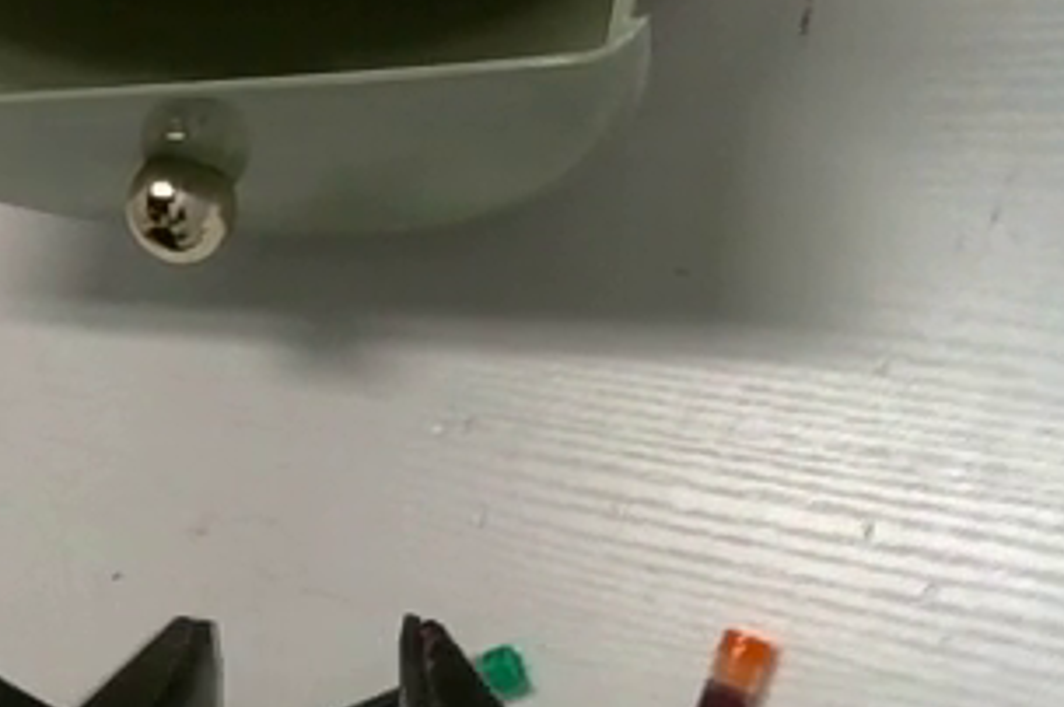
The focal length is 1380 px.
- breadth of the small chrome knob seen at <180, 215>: 22 millimeters.
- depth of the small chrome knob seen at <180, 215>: 281 millimeters.
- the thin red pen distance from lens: 264 millimeters.
